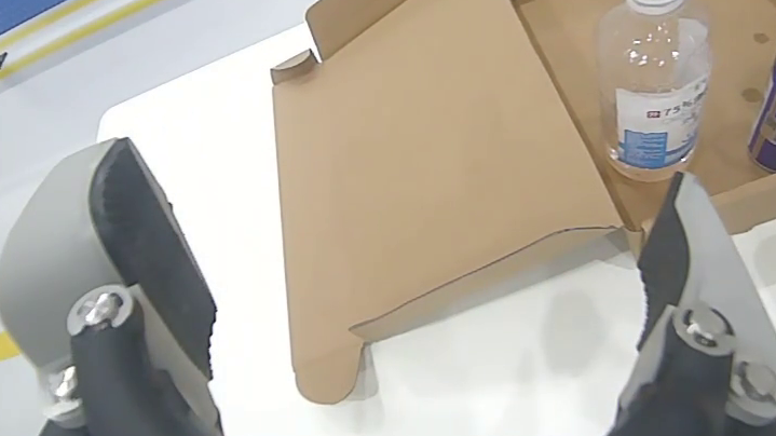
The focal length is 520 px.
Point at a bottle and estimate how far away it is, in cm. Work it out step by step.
Position in the image: (654, 39)
Edges: (599, 67), (711, 60)
Size in pixels = √((711 − 599)² + (67 − 60)²) = 112 px
Real size ≈ 6.1 cm
Depth = focal length × real size ÷ size in pixels = 520 × 6.1 ÷ 112 = 28.3 cm
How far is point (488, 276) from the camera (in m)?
0.311
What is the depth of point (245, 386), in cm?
41.1
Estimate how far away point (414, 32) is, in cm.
49.1
